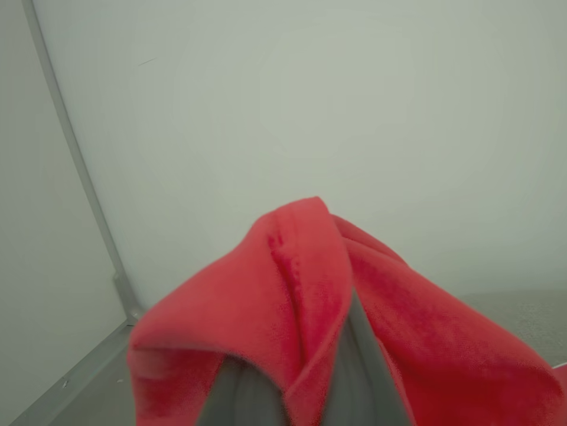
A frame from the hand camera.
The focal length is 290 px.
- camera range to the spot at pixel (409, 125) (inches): 24
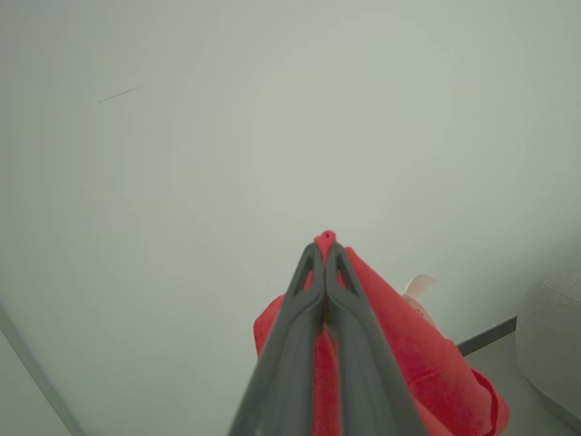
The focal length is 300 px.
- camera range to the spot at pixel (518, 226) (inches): 30
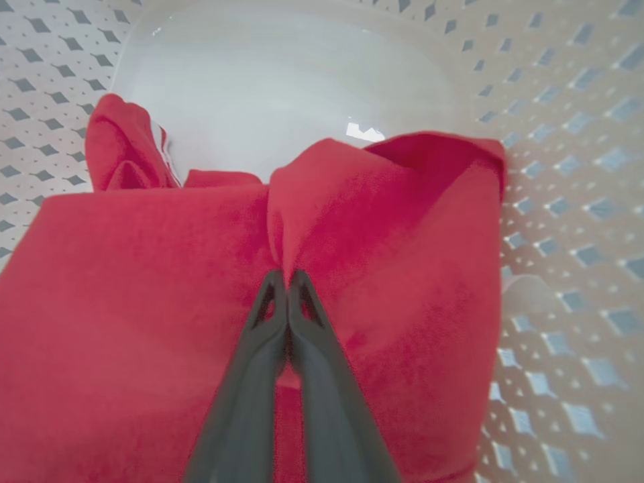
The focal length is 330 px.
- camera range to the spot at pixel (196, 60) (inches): 8
